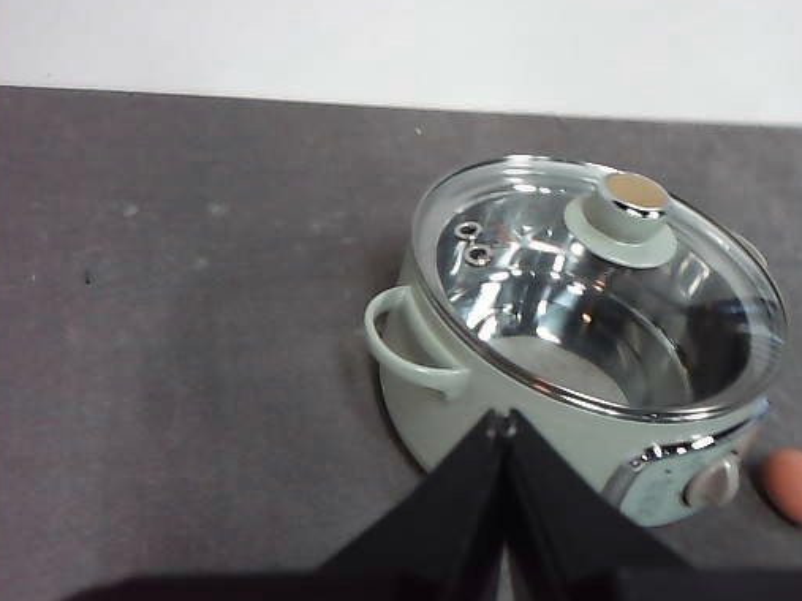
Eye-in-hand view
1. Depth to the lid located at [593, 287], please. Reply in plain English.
From where the picture was taken, the lid located at [593, 287] is about 54.1 cm away.
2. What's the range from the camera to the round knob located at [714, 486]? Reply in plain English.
The round knob located at [714, 486] sits 39.3 cm from the camera.
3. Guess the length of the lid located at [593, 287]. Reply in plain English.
The estimated length of the lid located at [593, 287] is 23.4 cm.
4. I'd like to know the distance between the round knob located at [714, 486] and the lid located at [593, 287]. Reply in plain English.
Measured in 3D, the distance from the round knob located at [714, 486] to the lid located at [593, 287] is 18.9 cm.
